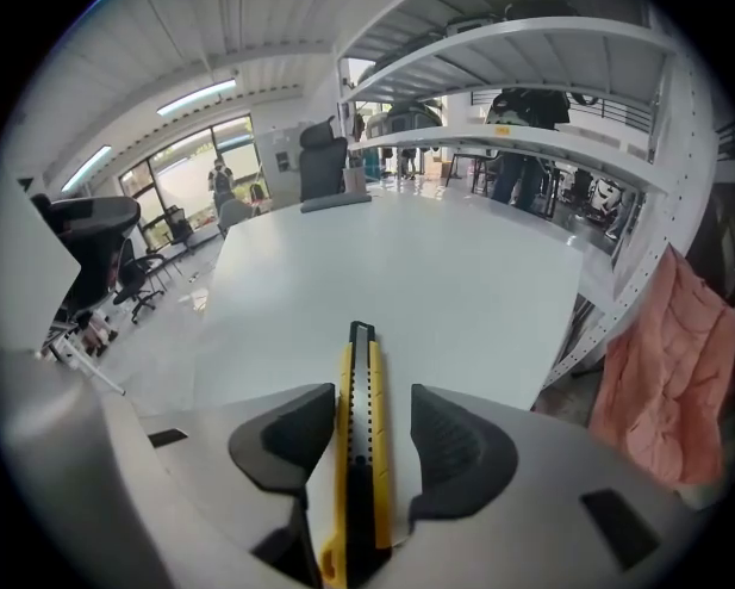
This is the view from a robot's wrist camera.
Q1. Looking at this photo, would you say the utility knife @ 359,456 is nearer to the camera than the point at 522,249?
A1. yes

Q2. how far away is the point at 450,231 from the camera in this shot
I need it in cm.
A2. ~36 cm

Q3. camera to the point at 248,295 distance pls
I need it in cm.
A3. ~27 cm

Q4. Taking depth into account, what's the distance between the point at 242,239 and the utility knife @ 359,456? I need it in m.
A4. ~0.61 m

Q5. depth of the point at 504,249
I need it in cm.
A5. ~29 cm

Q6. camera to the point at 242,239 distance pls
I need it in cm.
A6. ~48 cm

